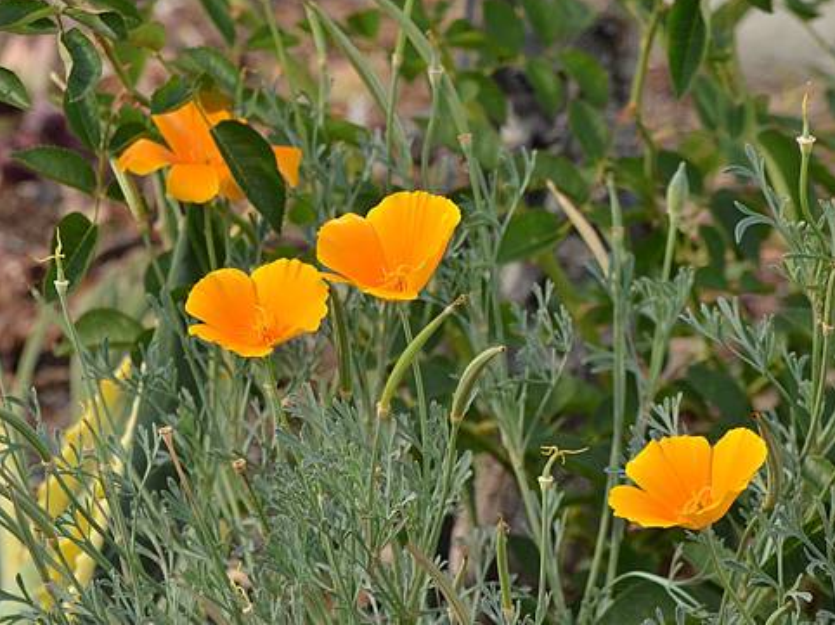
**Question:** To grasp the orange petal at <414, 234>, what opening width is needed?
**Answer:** 3.5 centimeters.

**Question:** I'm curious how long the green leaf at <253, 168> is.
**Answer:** 4.7 centimeters.

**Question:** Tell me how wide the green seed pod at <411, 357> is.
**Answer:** 0.5 centimeters.

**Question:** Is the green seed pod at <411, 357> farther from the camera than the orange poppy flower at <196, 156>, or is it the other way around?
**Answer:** The orange poppy flower.

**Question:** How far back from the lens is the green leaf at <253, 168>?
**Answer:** 110.2 centimeters.

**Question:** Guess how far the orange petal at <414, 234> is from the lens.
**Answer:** 100.1 centimeters.

